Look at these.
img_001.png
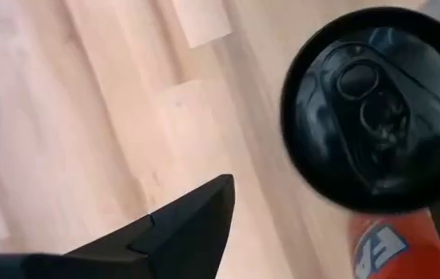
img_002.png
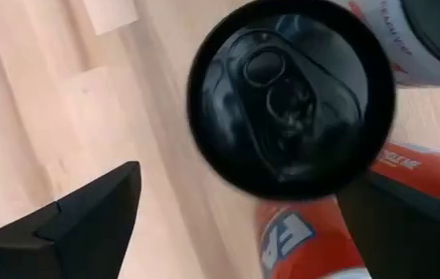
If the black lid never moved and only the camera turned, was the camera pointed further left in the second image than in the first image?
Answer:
No.
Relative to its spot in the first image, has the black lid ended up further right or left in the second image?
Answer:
Left.
